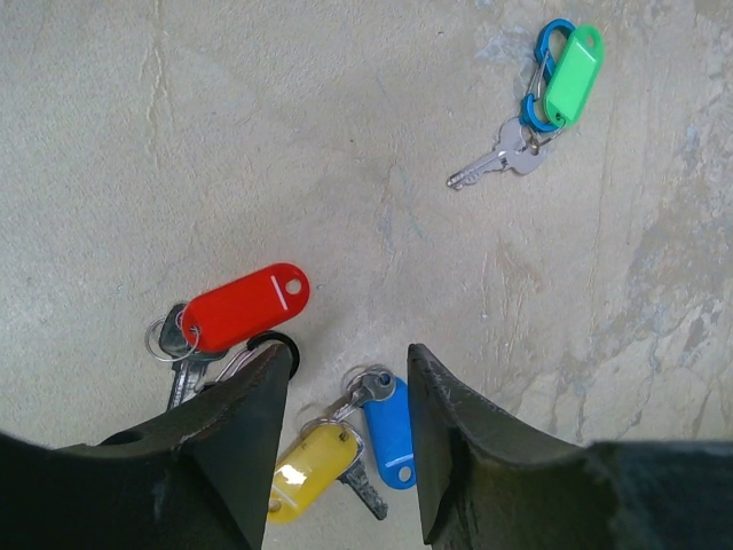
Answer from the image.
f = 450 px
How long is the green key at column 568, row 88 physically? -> roughly 49mm
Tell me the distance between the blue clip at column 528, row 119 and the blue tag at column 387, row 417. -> roughly 146mm
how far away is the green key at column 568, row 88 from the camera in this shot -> roughly 200mm
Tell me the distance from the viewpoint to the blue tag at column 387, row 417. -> roughly 189mm
